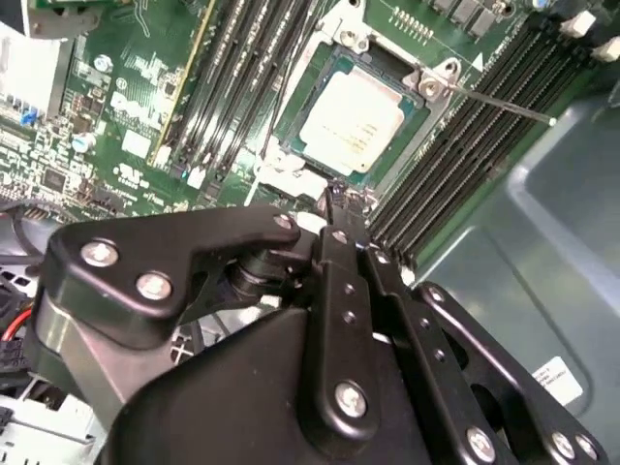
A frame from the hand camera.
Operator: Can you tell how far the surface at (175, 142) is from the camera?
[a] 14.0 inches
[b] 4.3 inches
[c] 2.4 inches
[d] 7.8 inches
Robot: d
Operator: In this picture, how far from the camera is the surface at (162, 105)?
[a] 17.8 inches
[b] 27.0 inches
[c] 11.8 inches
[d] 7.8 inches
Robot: d
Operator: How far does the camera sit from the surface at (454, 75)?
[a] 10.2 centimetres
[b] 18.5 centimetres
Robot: b
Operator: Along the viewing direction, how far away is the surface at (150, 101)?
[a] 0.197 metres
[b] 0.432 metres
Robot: a
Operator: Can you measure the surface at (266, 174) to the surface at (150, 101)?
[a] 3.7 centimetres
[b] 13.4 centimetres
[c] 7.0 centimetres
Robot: c
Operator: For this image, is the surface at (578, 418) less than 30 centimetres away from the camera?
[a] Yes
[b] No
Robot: a
